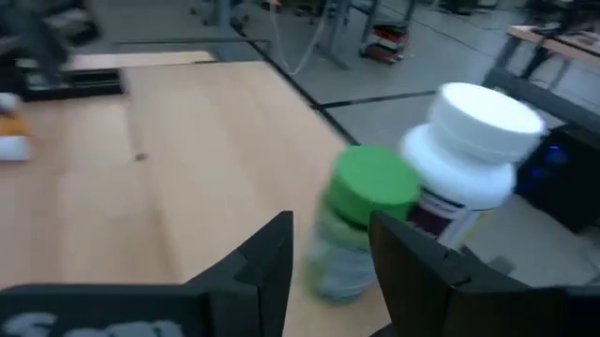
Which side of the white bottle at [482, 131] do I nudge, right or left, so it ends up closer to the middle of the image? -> right
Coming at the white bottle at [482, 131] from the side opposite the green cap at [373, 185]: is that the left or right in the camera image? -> right
